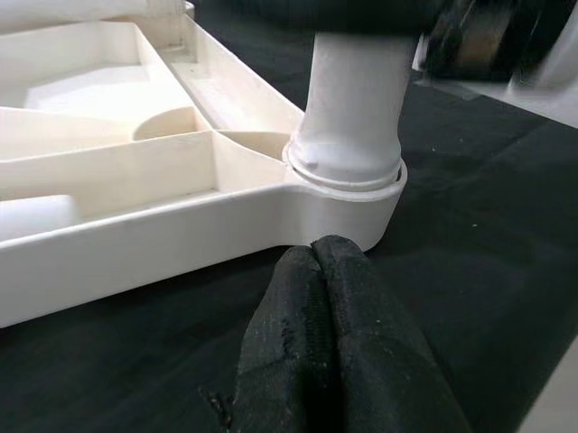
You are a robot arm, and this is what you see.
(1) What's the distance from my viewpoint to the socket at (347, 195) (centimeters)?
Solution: Its depth is about 15.8 centimeters.
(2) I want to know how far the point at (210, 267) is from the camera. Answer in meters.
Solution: I'd estimate 0.172 meters.
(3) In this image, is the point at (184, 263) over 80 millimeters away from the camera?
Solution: yes
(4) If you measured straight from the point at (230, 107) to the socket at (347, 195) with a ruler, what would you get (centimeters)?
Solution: roughly 16.6 centimeters
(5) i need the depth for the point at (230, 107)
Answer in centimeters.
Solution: Its depth is about 28.8 centimeters.
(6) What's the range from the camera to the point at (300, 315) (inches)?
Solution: The point at (300, 315) sits about 2.5 inches away.
